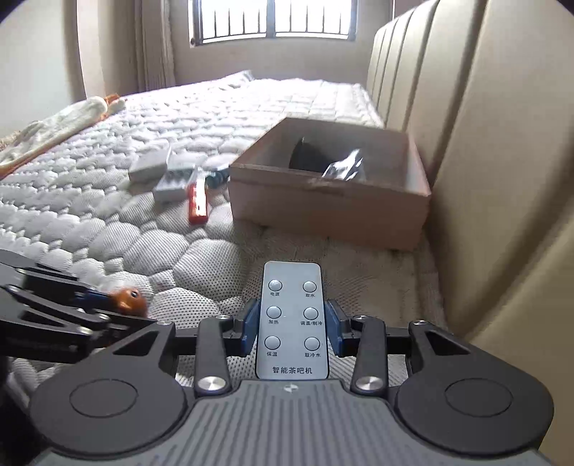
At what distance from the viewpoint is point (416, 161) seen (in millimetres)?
277

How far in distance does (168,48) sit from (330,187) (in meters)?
2.465

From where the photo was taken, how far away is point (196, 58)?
183.2 cm

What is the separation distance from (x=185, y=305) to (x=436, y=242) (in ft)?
0.823

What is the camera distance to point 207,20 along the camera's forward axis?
163.1 centimetres

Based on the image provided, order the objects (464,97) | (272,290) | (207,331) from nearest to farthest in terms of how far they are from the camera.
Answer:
(207,331)
(272,290)
(464,97)

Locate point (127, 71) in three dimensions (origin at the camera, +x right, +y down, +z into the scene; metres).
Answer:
(-1.496, -1.558, 1.735)

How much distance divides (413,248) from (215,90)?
3.346ft

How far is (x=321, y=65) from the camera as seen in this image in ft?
5.823

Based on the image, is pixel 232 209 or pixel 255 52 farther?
pixel 255 52

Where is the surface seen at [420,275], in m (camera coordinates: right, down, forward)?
(0.127, 0.034, 0.240)

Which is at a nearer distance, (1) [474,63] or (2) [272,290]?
(2) [272,290]

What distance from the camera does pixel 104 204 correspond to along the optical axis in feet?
1.095

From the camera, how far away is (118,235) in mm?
274

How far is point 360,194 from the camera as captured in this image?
9.19 inches

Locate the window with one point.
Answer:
(276, 20)

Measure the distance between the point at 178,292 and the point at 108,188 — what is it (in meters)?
0.300

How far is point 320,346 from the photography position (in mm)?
111
